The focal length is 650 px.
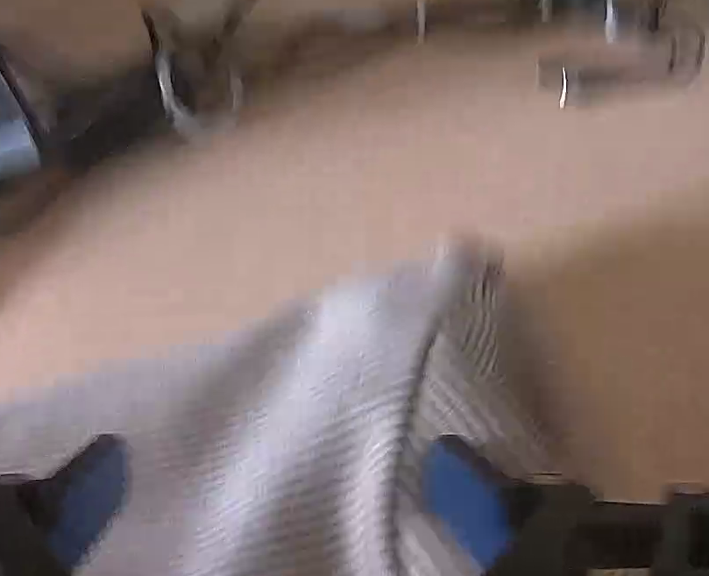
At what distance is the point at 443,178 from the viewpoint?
0.30 meters

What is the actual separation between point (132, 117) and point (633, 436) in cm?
39.3

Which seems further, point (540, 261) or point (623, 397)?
point (540, 261)

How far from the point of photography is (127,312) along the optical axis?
0.31 m

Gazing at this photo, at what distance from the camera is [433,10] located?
40.1 centimetres

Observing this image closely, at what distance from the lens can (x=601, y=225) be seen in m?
0.25

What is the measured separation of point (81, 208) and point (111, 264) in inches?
3.24

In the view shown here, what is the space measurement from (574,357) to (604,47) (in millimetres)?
206

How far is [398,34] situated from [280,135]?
0.369 ft

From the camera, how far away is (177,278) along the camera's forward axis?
1.033 feet

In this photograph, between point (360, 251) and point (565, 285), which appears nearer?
point (565, 285)

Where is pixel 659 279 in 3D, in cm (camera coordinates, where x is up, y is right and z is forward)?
(0.3, 11.3, 22.5)

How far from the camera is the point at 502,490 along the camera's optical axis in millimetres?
99

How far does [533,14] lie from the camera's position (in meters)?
0.38

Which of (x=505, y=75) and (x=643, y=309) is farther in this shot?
(x=505, y=75)

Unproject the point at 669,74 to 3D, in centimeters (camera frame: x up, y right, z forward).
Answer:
(10.9, 16.6, 30.1)

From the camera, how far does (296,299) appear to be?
10.88 inches

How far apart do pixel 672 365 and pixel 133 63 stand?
15.43 inches

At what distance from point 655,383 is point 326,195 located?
18.3cm

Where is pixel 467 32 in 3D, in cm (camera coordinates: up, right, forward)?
(16.0, 7.4, 38.9)

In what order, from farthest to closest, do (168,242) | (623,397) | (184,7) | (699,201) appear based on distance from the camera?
1. (184,7)
2. (168,242)
3. (699,201)
4. (623,397)

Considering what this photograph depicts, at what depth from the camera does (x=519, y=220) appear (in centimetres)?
26.8

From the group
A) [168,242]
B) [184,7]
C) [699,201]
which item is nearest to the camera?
[699,201]
